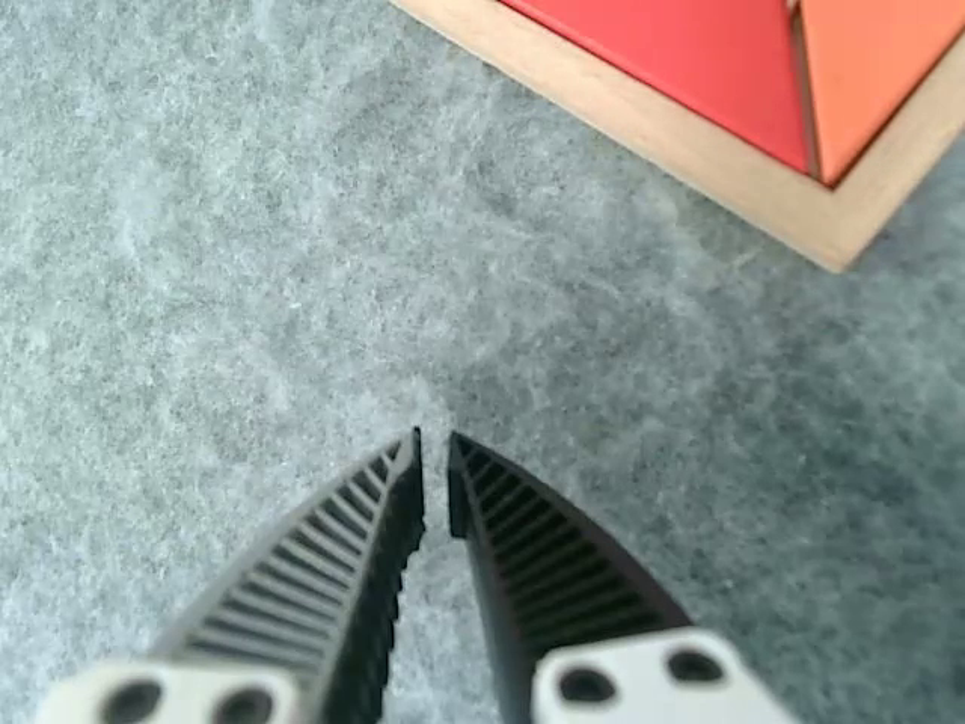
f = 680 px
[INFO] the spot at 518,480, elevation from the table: 0.7in.
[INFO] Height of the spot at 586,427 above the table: 0.0in.
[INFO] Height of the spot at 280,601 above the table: 1.9in.
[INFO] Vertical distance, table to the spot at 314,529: 1.4in.
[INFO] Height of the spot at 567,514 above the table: 0.9in.
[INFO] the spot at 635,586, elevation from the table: 1.3in.
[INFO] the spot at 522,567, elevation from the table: 1.3in.
